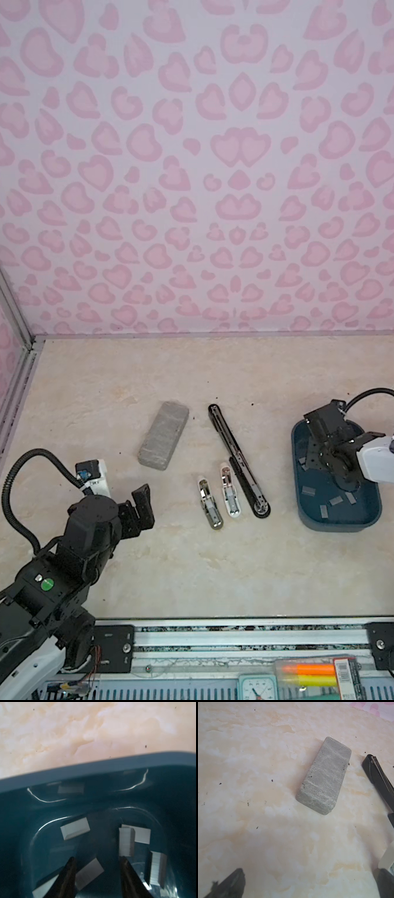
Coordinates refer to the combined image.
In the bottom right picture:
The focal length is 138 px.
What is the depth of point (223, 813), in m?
0.204
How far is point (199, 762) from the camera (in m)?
0.229
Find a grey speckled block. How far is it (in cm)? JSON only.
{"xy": [323, 776], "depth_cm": 24.7}
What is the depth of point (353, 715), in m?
0.460
